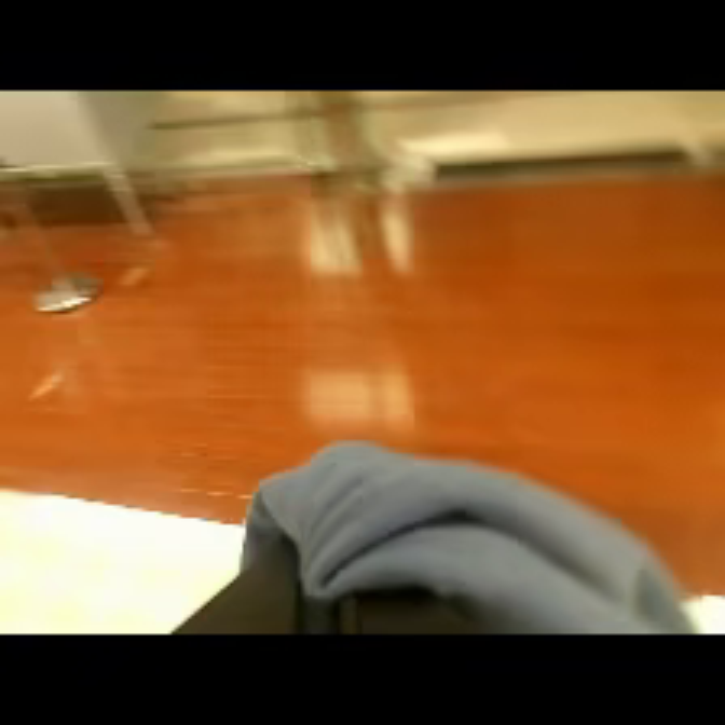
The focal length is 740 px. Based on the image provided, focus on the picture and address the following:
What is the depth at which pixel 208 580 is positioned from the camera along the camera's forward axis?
81.8 cm
